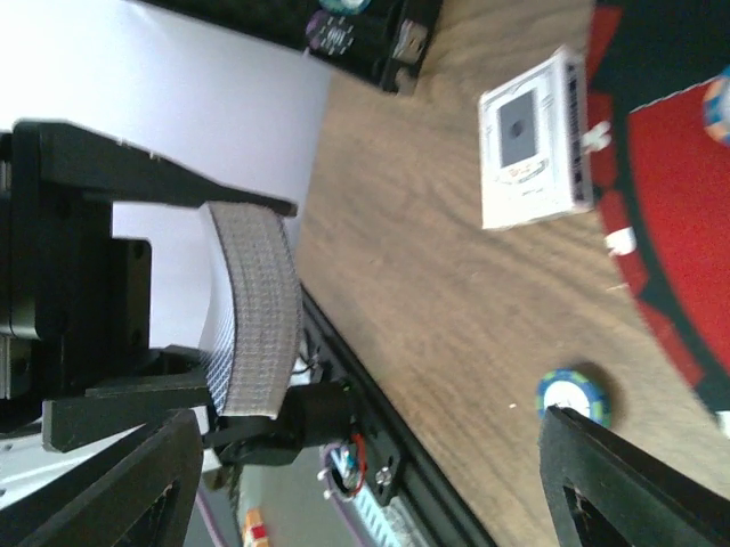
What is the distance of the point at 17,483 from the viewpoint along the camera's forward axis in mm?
345

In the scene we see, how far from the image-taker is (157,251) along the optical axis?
612 mm

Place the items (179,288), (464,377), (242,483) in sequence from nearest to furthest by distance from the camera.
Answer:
1. (464,377)
2. (179,288)
3. (242,483)

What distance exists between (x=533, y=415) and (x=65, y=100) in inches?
22.25

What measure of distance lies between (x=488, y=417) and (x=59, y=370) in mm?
257

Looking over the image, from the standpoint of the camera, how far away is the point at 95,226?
0.550ft

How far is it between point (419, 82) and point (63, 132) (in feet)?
1.047

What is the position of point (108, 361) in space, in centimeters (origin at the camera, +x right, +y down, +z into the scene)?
(-10.3, 3.6, 17.9)

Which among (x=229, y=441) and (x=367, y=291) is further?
(x=367, y=291)

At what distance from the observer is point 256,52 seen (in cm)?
55.4

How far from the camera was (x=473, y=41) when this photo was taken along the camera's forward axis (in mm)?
333

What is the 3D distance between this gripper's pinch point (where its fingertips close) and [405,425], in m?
0.317

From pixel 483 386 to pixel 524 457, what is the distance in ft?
0.172

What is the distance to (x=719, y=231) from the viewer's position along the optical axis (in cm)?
19.1

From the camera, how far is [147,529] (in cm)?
7.8

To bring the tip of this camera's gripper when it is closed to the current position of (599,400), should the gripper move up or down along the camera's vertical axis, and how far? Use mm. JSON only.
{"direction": "down", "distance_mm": 32}

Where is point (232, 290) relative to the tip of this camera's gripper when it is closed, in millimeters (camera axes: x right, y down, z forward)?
(-37, -30, 26)

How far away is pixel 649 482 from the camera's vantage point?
0.199ft

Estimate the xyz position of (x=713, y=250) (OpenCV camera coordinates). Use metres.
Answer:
(0.154, -0.010, 0.193)

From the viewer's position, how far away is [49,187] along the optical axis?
0.142m

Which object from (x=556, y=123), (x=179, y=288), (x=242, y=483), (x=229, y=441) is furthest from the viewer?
(x=242, y=483)

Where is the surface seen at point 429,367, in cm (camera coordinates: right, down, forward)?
(5.5, 7.8, 36.8)

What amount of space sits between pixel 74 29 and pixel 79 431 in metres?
0.499

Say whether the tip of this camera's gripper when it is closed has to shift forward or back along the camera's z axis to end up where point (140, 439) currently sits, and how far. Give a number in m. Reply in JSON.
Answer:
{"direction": "back", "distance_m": 0.020}

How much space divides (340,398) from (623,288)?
0.958ft

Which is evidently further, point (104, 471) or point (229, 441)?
point (229, 441)

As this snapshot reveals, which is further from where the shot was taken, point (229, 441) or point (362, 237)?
point (362, 237)
